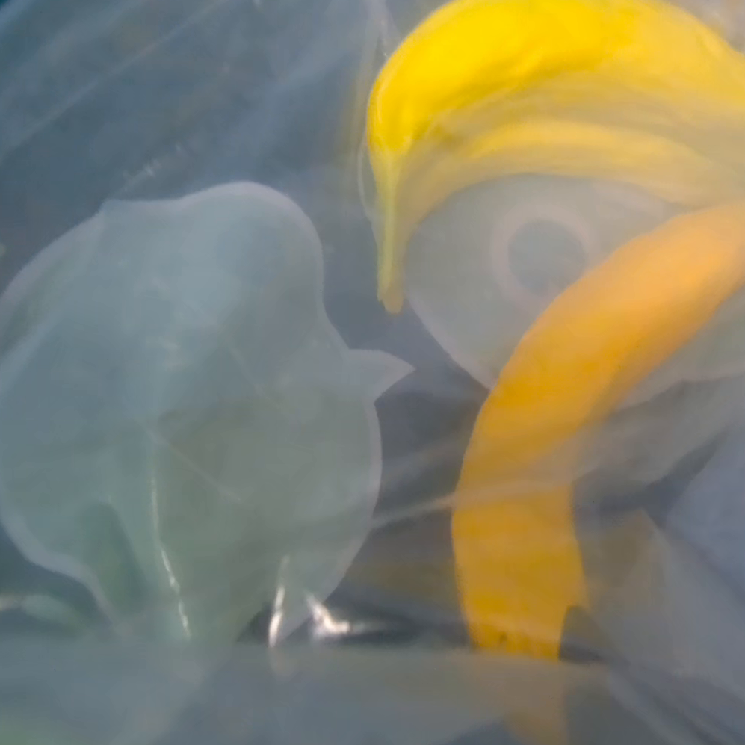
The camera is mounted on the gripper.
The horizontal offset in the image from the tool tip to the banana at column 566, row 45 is 0.050 meters right.
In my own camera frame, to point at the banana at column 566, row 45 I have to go up.
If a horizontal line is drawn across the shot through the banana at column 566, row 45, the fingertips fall below it.
